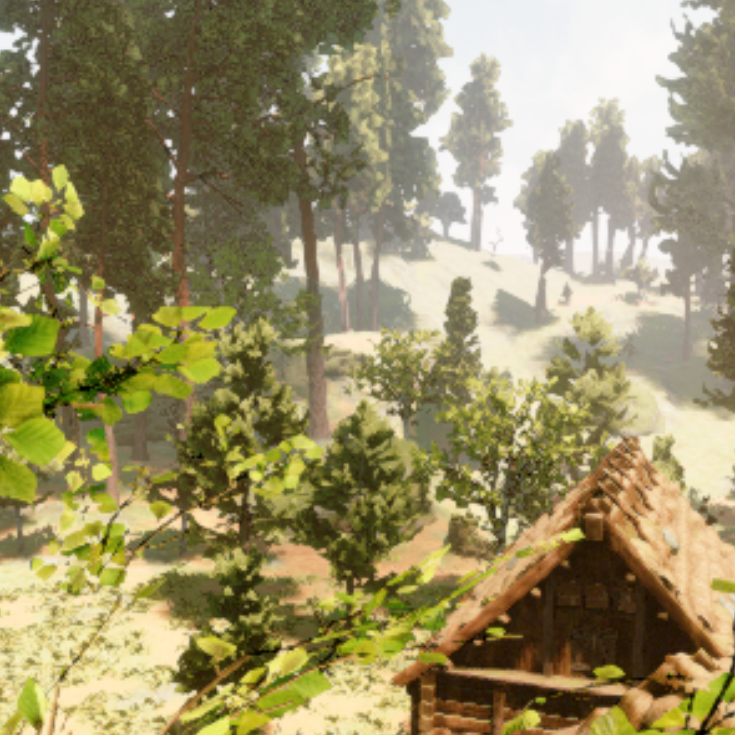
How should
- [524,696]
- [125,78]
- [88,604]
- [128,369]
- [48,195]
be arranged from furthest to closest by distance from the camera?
1. [125,78]
2. [88,604]
3. [524,696]
4. [128,369]
5. [48,195]

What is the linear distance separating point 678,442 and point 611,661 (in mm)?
62774

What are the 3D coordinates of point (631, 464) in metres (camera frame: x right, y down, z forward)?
(8.17, 3.01, 23.43)

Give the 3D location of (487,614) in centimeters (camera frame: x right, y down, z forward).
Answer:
(283, 574, 1790)

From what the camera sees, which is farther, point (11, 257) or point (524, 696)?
point (11, 257)

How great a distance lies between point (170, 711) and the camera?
25045mm

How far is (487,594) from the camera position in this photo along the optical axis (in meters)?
18.6

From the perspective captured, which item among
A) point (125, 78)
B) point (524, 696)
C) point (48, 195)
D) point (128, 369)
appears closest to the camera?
point (48, 195)

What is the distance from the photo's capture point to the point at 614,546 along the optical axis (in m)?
16.7

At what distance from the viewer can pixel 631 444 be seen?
26322 millimetres

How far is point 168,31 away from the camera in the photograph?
57363 mm

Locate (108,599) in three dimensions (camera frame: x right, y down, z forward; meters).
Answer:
(-10.23, 9.50, 33.35)

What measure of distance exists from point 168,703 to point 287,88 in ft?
144

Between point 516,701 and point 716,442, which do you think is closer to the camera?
point 516,701

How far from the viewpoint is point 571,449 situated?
100.0 feet

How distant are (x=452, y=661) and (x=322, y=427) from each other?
50695 millimetres

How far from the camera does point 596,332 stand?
169 feet

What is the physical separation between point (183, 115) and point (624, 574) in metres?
46.7

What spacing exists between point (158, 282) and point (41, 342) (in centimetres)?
4629

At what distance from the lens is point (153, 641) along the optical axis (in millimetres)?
29295

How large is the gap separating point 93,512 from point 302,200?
1188 inches

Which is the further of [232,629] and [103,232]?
[103,232]

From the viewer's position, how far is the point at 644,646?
1696cm
